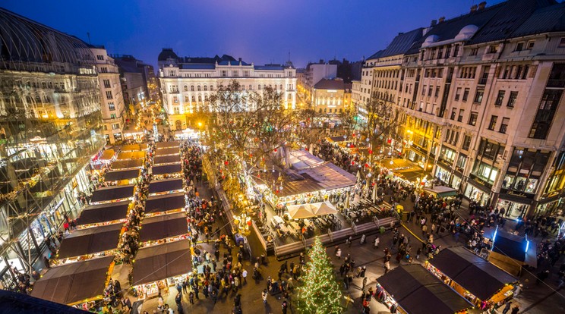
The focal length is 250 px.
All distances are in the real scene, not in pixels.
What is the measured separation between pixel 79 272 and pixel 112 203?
8855mm

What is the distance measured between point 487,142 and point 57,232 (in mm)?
37702

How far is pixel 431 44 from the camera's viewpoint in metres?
30.3

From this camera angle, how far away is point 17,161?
49.7ft

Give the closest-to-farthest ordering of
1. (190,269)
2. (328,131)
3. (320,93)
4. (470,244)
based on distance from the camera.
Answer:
(190,269)
(470,244)
(328,131)
(320,93)

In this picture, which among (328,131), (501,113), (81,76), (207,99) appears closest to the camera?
(501,113)

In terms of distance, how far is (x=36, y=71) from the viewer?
764 inches

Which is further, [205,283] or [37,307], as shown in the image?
[205,283]

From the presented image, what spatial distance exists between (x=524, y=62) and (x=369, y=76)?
33.1 m

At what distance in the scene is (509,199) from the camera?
21.7 metres

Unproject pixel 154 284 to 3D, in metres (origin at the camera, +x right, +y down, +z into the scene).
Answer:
(-7.29, 7.29, 14.18)

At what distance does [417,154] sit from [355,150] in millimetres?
8065

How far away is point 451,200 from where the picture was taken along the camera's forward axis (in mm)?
23781

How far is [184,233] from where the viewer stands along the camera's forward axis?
17.0 meters

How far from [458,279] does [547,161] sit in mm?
15085

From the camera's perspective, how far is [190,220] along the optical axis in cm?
2050

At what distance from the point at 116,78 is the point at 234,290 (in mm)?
53475

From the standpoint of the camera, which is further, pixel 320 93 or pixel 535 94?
pixel 320 93

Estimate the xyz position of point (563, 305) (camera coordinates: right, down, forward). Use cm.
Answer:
(1556, 824, 1380)

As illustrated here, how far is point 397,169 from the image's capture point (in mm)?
27578

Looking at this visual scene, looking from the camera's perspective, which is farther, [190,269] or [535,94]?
[535,94]

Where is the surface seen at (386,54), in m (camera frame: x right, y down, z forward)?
(20.03, -19.74, 48.09)

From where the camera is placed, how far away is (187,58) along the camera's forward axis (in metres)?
73.9
